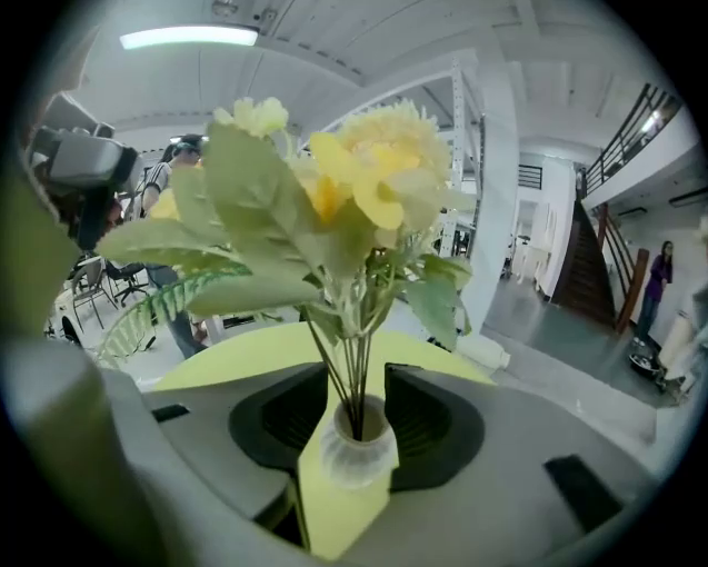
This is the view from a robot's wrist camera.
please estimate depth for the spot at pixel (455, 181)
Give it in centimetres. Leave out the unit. 63.7
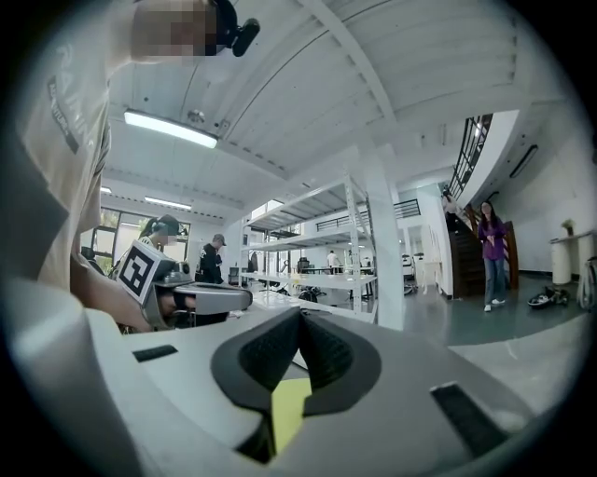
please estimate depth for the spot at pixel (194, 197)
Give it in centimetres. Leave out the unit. 309.5
